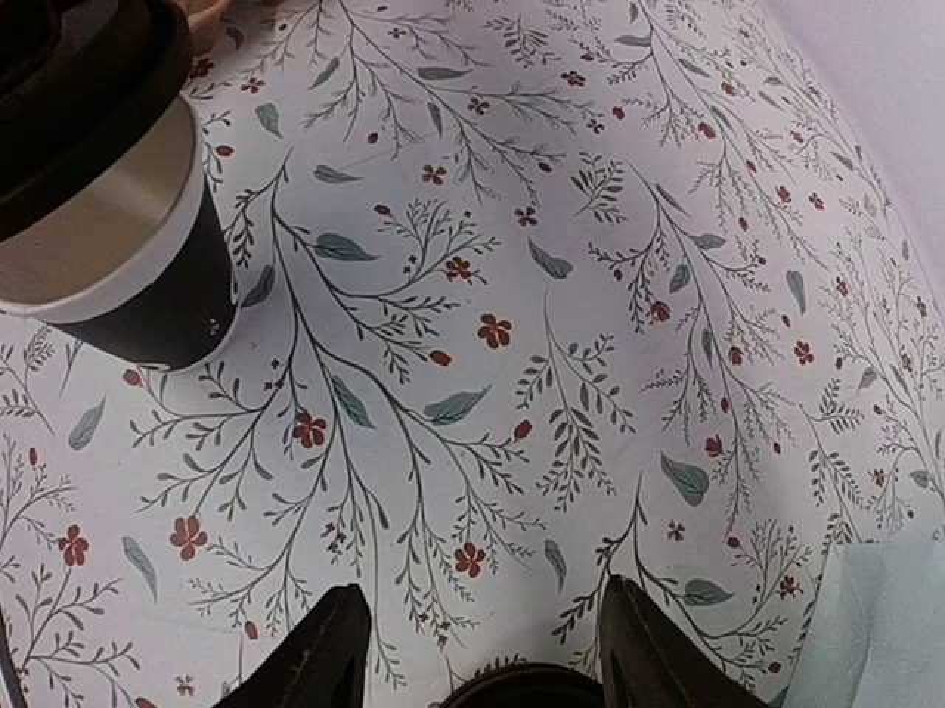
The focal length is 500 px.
1. how much left or right till im lined up with the black lid at (93, 70)
1: left by 8 centimeters 2: right by 8 centimeters
1
2. Please say distance from gripper finger tip until the takeout coffee cup at (115, 257).
1: 26 centimeters 2: 12 centimeters
2
3. What's the depth to the black lid at (93, 70)?
1: 7 centimeters 2: 4 centimeters
1
